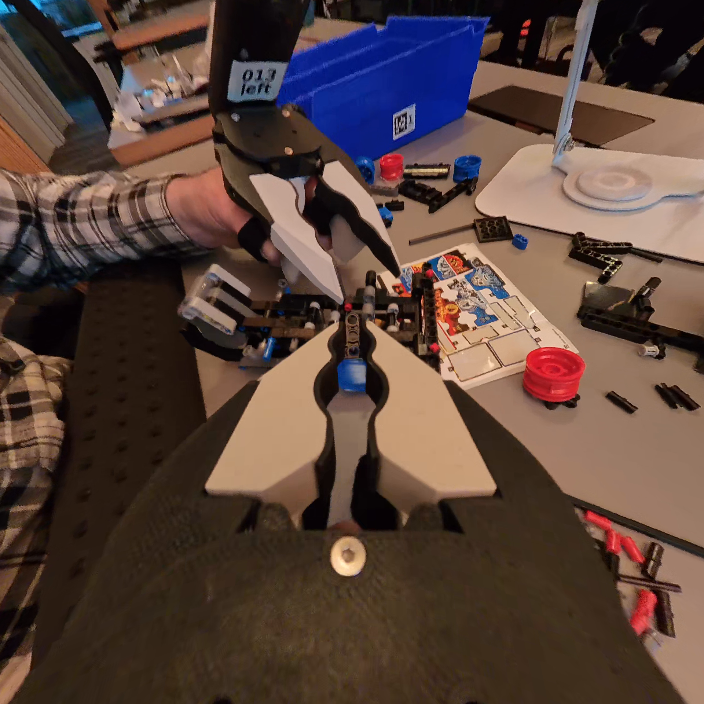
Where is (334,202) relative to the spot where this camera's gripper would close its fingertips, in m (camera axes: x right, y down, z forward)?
(-0.014, -0.097, 0.069)

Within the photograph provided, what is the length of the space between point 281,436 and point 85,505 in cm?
19.8

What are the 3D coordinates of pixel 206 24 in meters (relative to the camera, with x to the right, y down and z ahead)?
(-0.624, -1.409, 1.269)

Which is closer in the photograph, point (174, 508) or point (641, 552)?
point (174, 508)

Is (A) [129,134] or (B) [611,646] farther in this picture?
(A) [129,134]

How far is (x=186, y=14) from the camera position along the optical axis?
1277 mm

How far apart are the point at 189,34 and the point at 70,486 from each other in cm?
196.5

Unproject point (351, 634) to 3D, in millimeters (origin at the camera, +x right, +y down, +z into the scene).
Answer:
(0, 39, 41)

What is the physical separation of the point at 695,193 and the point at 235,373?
44.8cm

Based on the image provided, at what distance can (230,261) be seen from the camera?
35.4cm

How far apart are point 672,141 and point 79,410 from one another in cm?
65.7

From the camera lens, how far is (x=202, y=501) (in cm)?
6.1

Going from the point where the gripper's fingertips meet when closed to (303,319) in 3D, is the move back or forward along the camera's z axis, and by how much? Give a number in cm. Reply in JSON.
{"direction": "forward", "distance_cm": 5.3}

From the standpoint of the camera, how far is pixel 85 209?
0.955ft

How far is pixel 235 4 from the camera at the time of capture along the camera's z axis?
0.499 feet

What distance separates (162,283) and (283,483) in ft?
1.078

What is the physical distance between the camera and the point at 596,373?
200 millimetres

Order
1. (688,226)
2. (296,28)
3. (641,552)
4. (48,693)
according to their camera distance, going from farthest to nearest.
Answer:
1. (688,226)
2. (296,28)
3. (641,552)
4. (48,693)

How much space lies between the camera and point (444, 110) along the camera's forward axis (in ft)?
1.451

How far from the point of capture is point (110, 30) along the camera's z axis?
273.6cm

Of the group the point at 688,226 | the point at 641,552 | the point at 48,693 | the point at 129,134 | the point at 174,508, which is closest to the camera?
the point at 48,693

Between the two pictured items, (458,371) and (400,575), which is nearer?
(400,575)

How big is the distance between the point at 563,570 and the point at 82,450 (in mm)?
276

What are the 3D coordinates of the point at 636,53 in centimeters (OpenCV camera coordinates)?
(133.8, -140.1, 138.8)

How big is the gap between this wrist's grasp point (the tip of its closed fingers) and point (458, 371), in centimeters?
10.6

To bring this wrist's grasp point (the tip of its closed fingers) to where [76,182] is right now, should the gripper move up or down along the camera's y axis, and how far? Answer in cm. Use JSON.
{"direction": "up", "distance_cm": 15.9}

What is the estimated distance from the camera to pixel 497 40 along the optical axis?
7.210 feet
